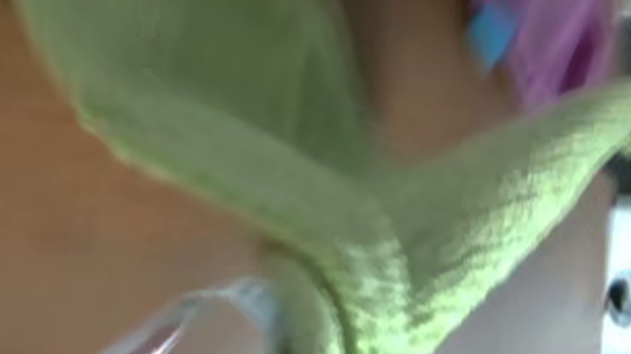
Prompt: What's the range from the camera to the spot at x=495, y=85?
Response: Roughly 57.8 cm.

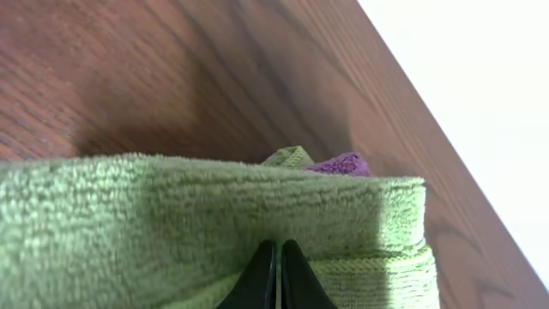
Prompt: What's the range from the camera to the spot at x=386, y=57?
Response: Roughly 25.9 cm.

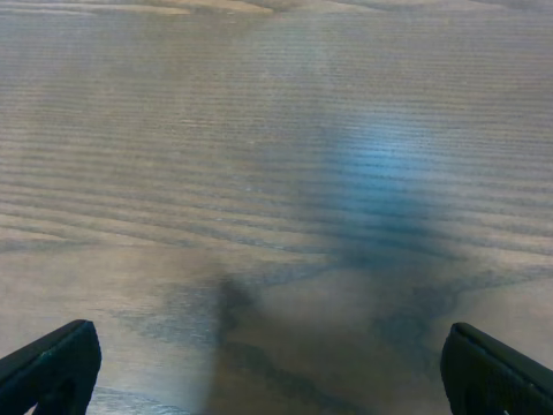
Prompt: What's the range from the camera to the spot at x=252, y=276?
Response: Roughly 18.5 cm.

